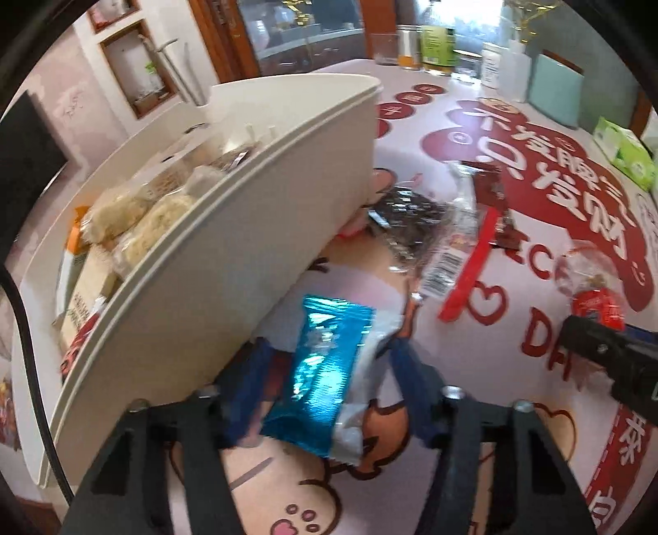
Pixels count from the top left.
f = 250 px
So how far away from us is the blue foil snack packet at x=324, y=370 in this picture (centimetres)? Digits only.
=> 10.4
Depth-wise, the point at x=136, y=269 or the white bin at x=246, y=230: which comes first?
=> point at x=136, y=269
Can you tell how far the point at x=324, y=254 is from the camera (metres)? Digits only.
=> 0.164
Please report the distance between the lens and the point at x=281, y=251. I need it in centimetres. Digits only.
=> 12.2
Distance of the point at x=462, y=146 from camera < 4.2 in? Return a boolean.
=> false
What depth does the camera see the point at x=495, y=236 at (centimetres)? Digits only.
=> 14.5
